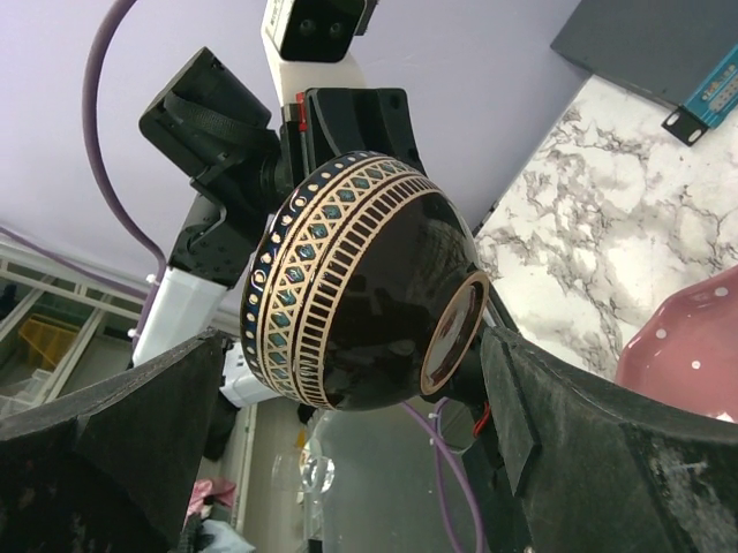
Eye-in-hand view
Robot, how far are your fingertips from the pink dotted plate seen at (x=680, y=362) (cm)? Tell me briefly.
My estimate: 26.8cm.

